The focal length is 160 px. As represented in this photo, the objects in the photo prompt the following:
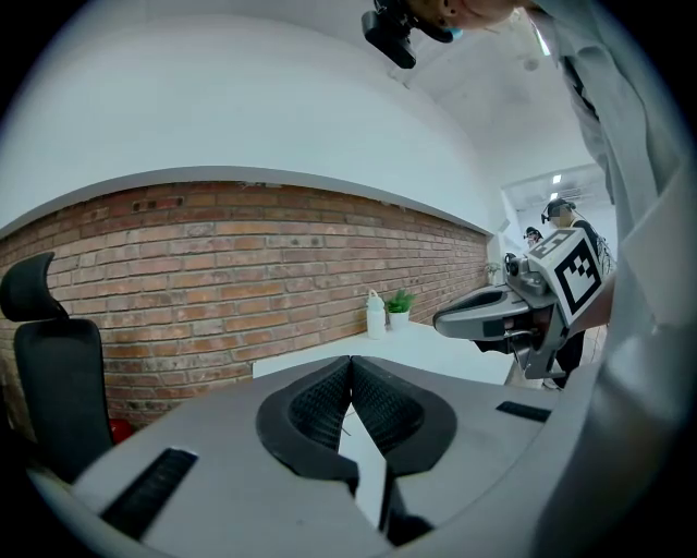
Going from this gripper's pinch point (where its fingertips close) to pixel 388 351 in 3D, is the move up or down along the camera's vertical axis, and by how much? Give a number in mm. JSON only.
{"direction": "down", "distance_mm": 233}

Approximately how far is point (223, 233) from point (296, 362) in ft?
1.803

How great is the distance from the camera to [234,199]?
52.9 centimetres

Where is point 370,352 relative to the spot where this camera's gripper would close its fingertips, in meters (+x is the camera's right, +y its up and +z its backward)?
(0.077, -0.237, -0.487)

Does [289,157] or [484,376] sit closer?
[484,376]

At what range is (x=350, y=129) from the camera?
2.100 ft

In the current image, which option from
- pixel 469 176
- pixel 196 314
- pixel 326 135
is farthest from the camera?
pixel 469 176

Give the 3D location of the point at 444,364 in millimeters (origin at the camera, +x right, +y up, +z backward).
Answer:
(310, -282, -449)

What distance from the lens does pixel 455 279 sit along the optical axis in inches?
54.14

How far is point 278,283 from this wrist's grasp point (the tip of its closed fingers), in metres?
0.578

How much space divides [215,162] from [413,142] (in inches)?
46.13

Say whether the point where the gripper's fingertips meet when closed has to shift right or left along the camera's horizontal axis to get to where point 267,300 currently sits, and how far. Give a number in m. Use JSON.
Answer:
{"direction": "left", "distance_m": 0.319}

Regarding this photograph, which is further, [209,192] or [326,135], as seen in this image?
[326,135]

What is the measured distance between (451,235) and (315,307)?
54.99 inches

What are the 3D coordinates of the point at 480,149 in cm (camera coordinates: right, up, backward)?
(241.2, 233.2, -205.2)

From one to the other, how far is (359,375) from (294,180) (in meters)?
0.688

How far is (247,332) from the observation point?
543 mm

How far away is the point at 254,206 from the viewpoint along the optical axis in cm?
56.9

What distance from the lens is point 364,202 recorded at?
84.7cm

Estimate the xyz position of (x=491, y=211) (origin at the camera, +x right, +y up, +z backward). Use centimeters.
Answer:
(213.7, 97.8, -190.2)

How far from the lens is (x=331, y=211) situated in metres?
0.745

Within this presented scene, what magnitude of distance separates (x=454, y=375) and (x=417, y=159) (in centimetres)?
119.5

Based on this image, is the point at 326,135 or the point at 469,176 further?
the point at 469,176

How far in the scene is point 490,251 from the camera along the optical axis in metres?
1.977

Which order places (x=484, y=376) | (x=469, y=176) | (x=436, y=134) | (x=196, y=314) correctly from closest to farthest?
(x=484, y=376) < (x=196, y=314) < (x=436, y=134) < (x=469, y=176)

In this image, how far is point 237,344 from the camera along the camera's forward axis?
52.1 cm

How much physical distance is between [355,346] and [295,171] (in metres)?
0.723
